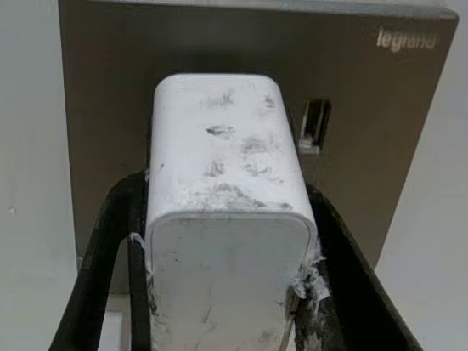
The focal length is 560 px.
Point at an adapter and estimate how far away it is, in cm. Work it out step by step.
Pixel: (224, 245)
Edges: (145, 231), (317, 235)
Size in pixels = √((317 − 145)² + (235 − 231)²) = 172 px
True size ≈ 3.0 cm
Depth = focal length × true size ÷ size in pixels = 560 × 3.0 ÷ 172 = 9.8 cm
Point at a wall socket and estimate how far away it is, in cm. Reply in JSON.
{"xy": [371, 126], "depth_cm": 13.8}
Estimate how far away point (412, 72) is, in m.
0.132
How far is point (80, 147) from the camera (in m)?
0.142
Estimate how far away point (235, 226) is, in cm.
9.6
